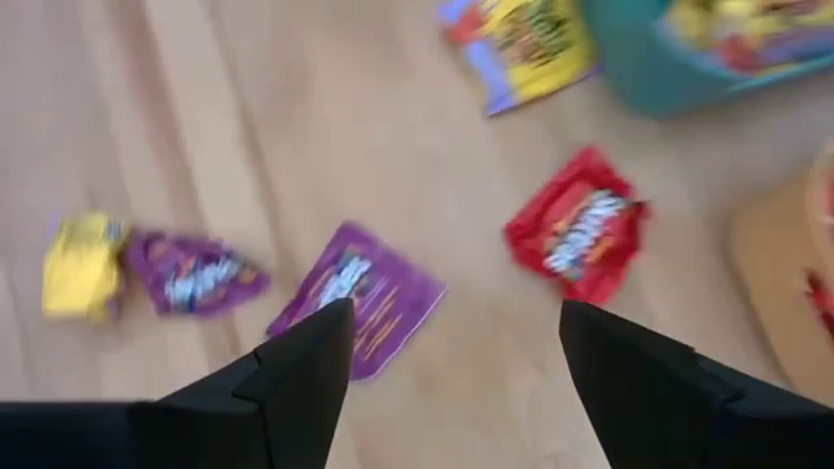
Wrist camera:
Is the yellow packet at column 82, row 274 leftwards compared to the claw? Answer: Yes.
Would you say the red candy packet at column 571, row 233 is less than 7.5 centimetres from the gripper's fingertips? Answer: No.
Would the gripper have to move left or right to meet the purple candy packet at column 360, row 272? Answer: Left.
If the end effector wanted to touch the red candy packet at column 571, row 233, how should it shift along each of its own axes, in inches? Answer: 2.9 inches to the right / 1.0 inches down / 4.9 inches forward.
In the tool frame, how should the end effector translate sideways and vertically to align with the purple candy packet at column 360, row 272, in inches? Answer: 1.7 inches to the left / 2.0 inches down.
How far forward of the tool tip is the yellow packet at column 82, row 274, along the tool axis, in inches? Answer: Approx. 4.8 inches.
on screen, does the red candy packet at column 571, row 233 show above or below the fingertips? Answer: Above.
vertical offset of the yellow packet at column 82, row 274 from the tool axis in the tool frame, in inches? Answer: 1.9 inches down.
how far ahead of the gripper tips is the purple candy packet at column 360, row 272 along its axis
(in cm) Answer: Approx. 12.9 centimetres.
